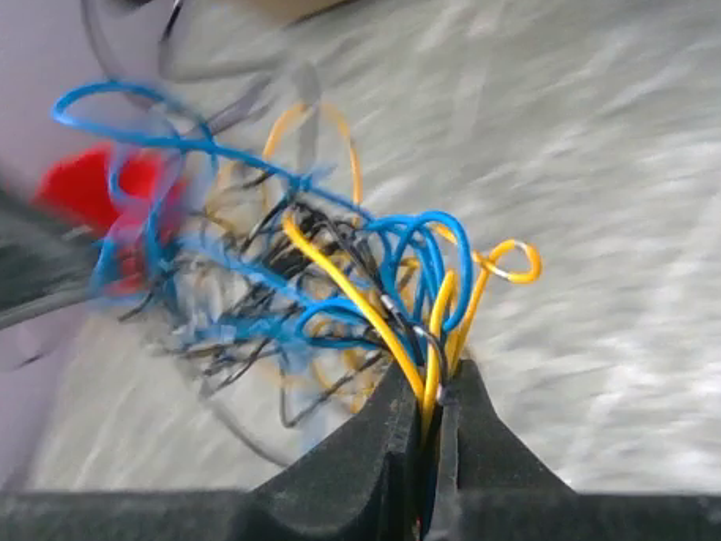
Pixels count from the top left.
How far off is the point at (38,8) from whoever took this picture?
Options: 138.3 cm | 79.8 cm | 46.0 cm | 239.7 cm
79.8 cm

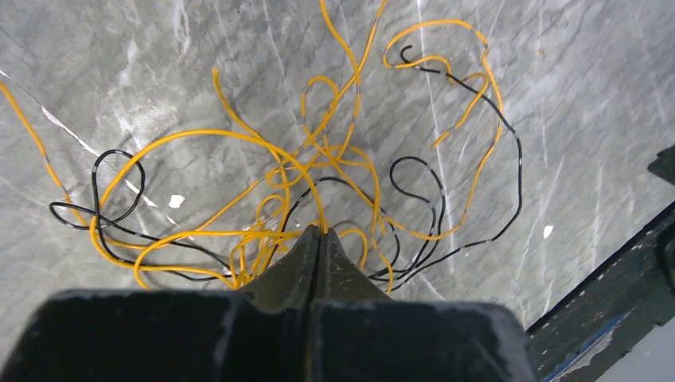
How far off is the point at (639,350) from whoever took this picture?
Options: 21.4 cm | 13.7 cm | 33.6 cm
33.6 cm

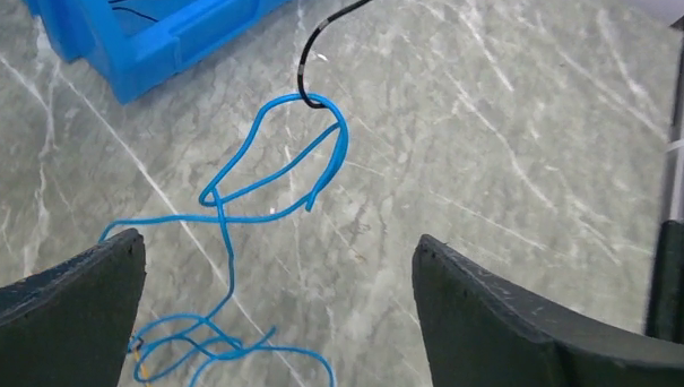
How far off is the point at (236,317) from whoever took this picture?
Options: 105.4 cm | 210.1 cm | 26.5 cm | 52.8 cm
26.5 cm

